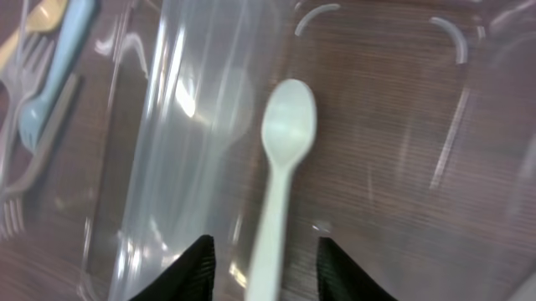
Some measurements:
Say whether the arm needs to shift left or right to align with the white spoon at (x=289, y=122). right
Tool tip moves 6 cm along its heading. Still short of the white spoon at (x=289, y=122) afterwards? yes
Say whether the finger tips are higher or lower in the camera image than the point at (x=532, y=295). higher
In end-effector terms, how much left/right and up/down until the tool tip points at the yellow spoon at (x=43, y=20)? left by 19.9 cm, up by 7.6 cm
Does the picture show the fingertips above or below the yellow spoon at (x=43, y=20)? below
